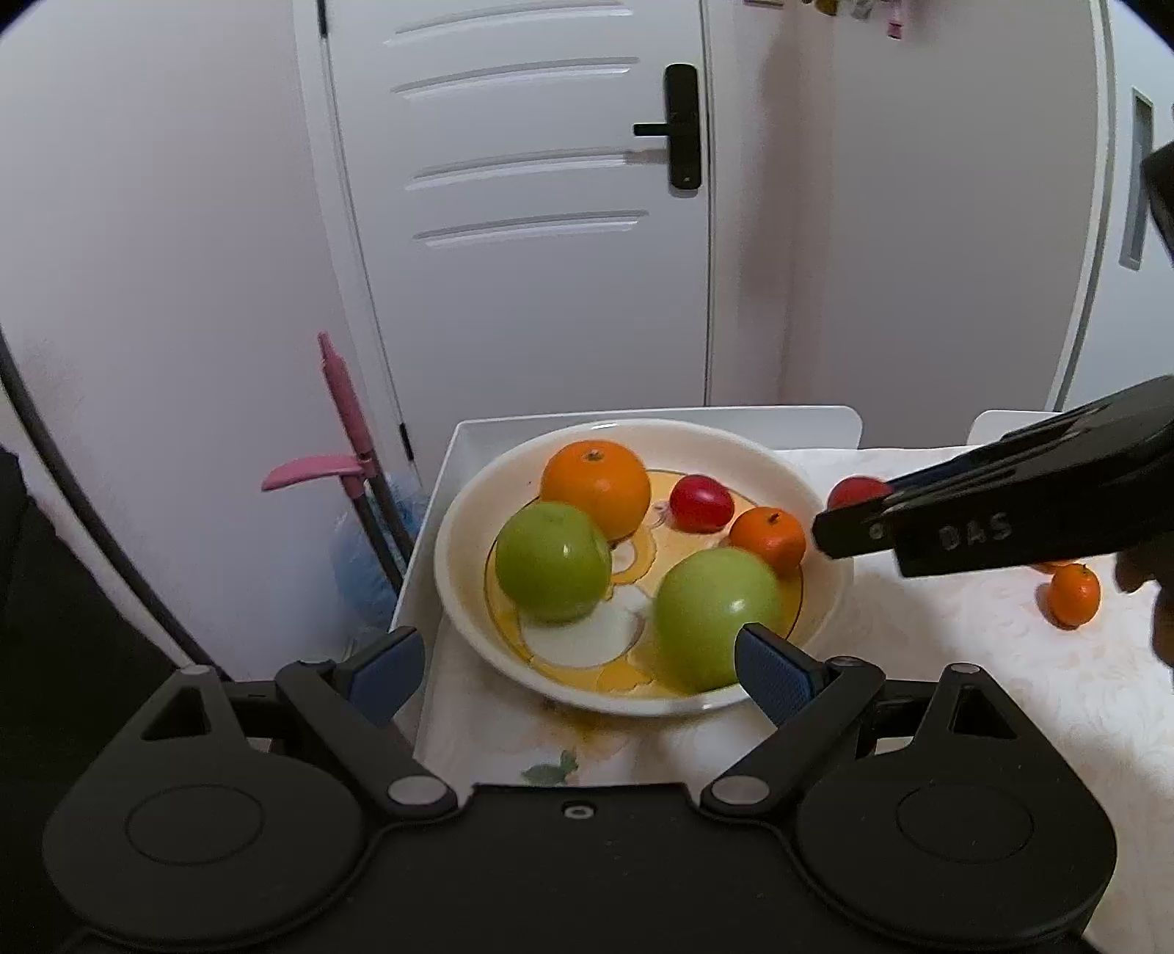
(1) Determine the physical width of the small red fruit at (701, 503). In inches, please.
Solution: 1.4 in
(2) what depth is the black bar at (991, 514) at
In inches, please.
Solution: 3.9 in
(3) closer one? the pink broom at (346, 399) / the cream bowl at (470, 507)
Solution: the cream bowl
